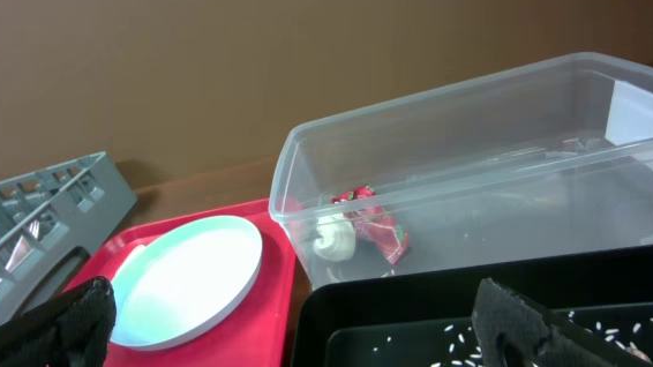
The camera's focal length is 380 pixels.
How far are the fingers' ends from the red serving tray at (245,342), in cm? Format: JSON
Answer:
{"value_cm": 25.4}
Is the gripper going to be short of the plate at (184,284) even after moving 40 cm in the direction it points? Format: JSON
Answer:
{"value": false}
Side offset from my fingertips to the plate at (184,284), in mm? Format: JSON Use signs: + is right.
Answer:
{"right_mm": -122}
